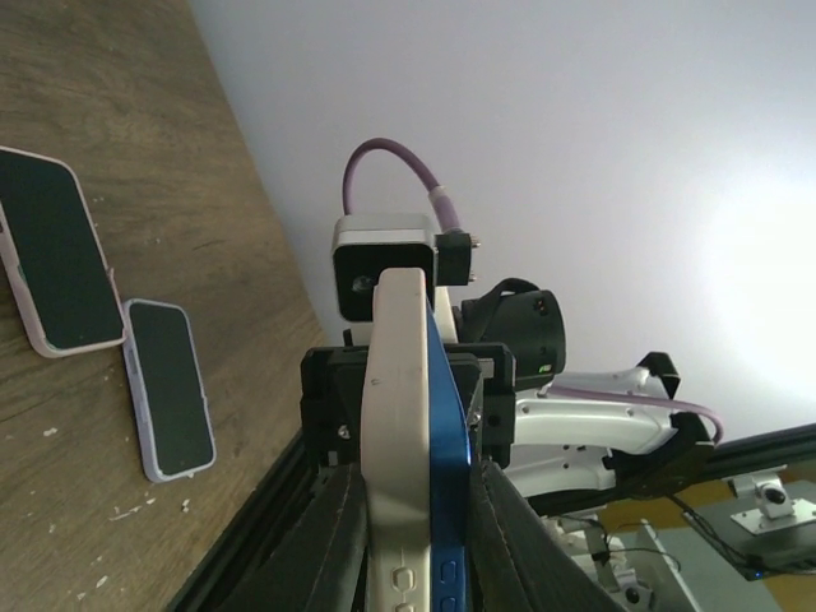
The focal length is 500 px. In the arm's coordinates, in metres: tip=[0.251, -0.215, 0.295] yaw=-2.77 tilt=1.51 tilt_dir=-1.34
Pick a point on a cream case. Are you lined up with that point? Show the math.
Cream case: pixel (398, 408)
Going straight down, the gripper lands at: (416, 492)
Error right in the picture: about -0.015 m
Error up in the picture: about 0.007 m
Picture right, in the arm's axes = (cos(yaw), sin(yaw)) = (cos(-2.77), sin(-2.77)) = (-0.932, -0.363)
Picture up, in the arm's axes = (-sin(yaw), cos(yaw)) = (0.363, -0.932)
Move = error right * picture right + error up * picture up = -0.015 * (-0.932, -0.363) + 0.007 * (0.363, -0.932) = (0.017, -0.001) m
New position = tip + move = (0.251, -0.215) + (0.017, -0.001) = (0.268, -0.216) m
Distance to move = sqrt(0.017^2 + (-0.001)^2) = 0.017 m
Lined up (within 0.02 m)? 0.017 < 0.02, so yes
